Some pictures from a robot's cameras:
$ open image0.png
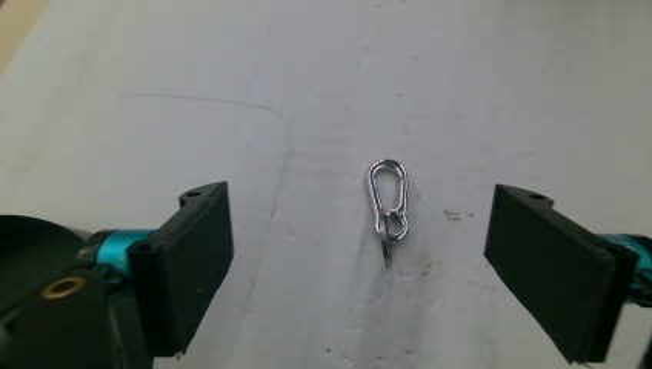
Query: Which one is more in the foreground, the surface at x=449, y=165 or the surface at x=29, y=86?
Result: Looking at the surface at x=449, y=165 and the surface at x=29, y=86, the camera sits closer to the surface at x=449, y=165.
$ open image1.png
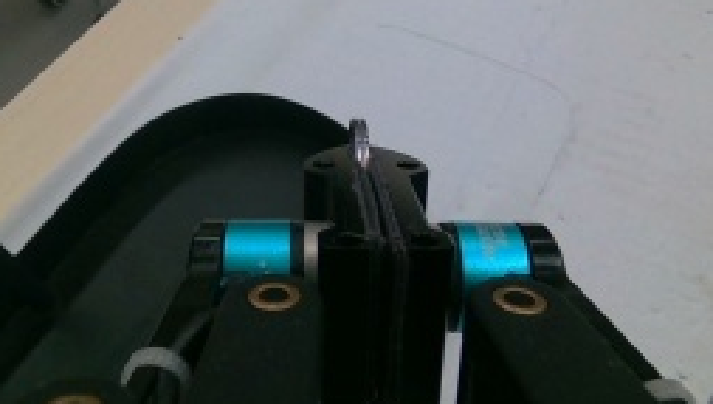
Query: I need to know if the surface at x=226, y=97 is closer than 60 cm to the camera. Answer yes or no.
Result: Yes
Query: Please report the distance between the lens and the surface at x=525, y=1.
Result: The distance from the camera to the surface at x=525, y=1 comes out to 39.1 cm.
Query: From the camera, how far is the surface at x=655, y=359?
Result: The camera sees the surface at x=655, y=359 at a depth of 27.6 cm.
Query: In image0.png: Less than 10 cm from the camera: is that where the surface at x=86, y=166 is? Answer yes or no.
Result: No
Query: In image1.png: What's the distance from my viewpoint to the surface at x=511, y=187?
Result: Seen from the camera, the surface at x=511, y=187 lies at a depth of 32.2 cm.
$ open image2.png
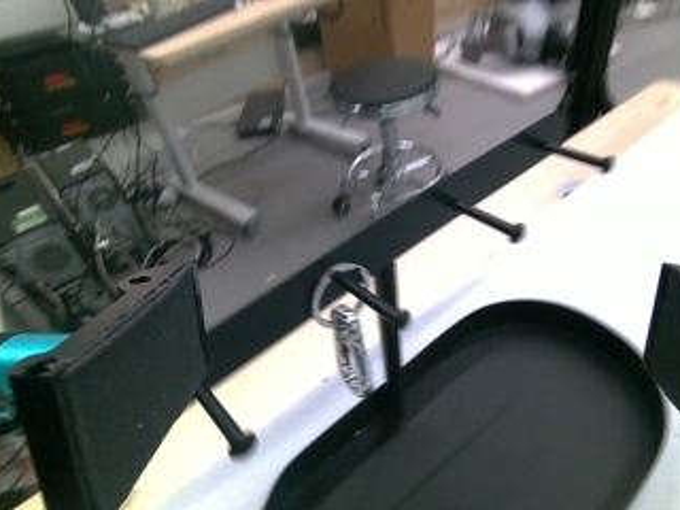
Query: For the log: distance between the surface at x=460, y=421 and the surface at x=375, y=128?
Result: The straight-line distance between the surface at x=460, y=421 and the surface at x=375, y=128 is 184.1 cm.
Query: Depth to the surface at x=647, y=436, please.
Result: Along the camera's viewing axis, the surface at x=647, y=436 is 28.2 cm out.
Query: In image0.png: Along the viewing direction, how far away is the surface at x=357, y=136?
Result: The estimated depth of the surface at x=357, y=136 from the camera is 20.7 cm.
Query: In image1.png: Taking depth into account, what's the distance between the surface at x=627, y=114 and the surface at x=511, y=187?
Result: The segment joining the surface at x=627, y=114 and the surface at x=511, y=187 has a length of 8.1 cm.
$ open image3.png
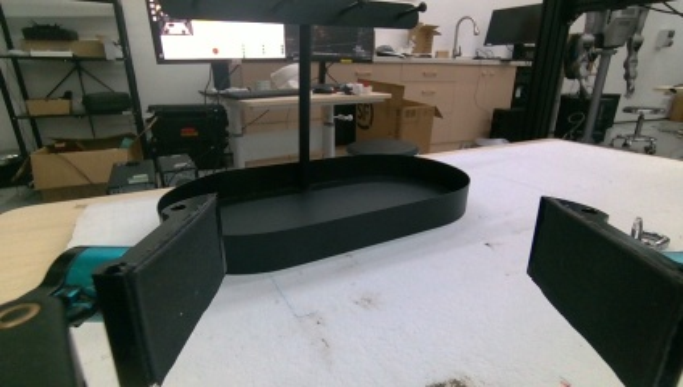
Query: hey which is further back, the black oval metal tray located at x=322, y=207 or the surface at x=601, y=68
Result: For the black oval metal tray located at x=322, y=207 versus the surface at x=601, y=68, the deeper object is the surface at x=601, y=68.
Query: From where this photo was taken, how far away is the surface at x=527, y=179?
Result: Measured from the camera, the surface at x=527, y=179 is 44.9 cm away.
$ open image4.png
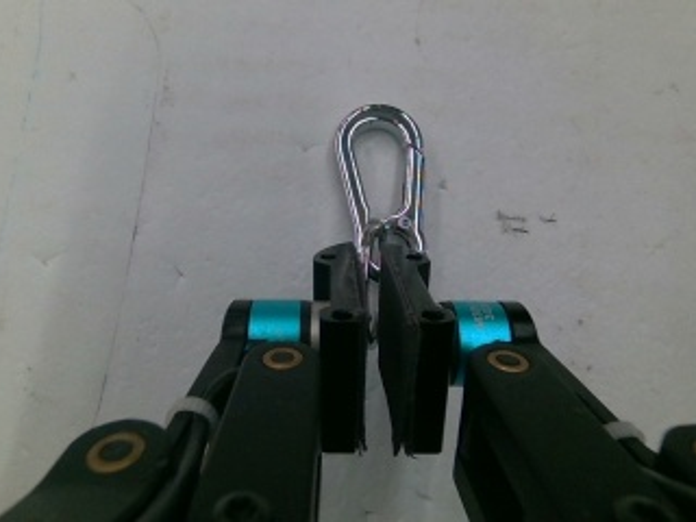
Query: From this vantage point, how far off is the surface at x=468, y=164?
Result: Measured from the camera, the surface at x=468, y=164 is 12.9 cm away.
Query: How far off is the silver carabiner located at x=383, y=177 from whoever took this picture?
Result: The silver carabiner located at x=383, y=177 is at a depth of 12.8 cm.
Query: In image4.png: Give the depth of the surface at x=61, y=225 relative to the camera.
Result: The range from the camera to the surface at x=61, y=225 is 12.3 cm.
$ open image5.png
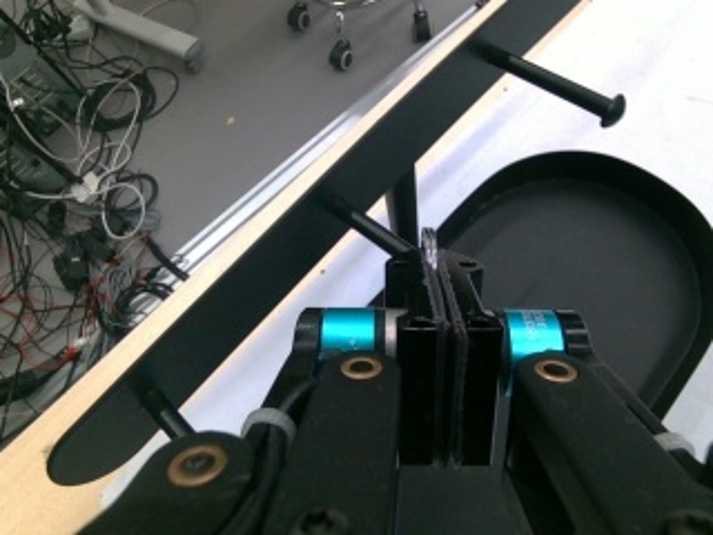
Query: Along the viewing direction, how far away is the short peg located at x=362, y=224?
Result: Along the camera's viewing axis, the short peg located at x=362, y=224 is 12.6 cm out.
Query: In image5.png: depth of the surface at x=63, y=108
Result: The camera sees the surface at x=63, y=108 at a depth of 138.2 cm.
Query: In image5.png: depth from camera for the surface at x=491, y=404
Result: The surface at x=491, y=404 has a depth from the camera of 7.7 cm.
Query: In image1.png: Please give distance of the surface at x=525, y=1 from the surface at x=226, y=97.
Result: A straight line from the surface at x=525, y=1 to the surface at x=226, y=97 would be 20.3 cm long.
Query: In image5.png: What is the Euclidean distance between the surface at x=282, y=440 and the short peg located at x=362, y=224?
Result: The distance from the surface at x=282, y=440 to the short peg located at x=362, y=224 is 7.2 cm.
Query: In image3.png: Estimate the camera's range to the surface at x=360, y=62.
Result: The surface at x=360, y=62 appears at a camera distance of 198.6 cm.
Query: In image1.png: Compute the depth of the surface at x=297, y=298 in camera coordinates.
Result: Along the camera's viewing axis, the surface at x=297, y=298 is 7.1 cm out.
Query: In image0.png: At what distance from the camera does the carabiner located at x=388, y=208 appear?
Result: The carabiner located at x=388, y=208 sits 18.8 cm from the camera.
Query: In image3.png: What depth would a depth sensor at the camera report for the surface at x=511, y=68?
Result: Looking through the camera, the surface at x=511, y=68 is about 324.7 cm away.
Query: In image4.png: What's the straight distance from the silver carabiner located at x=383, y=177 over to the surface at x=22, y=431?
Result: As the crow flies, the silver carabiner located at x=383, y=177 to the surface at x=22, y=431 is 11.5 cm.
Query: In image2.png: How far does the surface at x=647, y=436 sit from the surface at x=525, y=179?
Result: Measured in 3D, the distance from the surface at x=525, y=179 to the surface at x=647, y=436 is 33.5 cm.
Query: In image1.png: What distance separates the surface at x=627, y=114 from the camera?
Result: From where the picture was taken, the surface at x=627, y=114 is about 34.3 cm away.
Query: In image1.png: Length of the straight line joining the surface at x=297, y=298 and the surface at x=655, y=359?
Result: A straight line from the surface at x=297, y=298 to the surface at x=655, y=359 would be 25.1 cm long.
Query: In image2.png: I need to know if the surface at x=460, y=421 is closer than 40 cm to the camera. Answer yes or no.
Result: Yes
